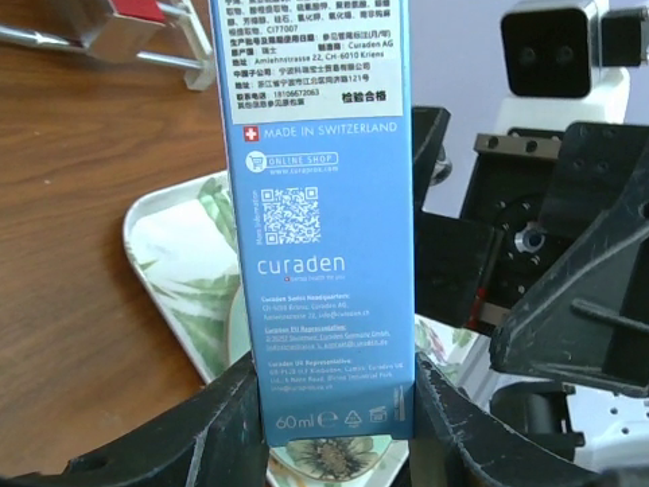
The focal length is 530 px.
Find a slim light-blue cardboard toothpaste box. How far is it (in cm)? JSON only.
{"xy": [309, 20], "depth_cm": 9.8}
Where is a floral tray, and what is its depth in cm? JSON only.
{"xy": [179, 229], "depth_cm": 41.0}
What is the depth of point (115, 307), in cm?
34.9
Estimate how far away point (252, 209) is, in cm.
10.8
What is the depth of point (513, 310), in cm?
15.6
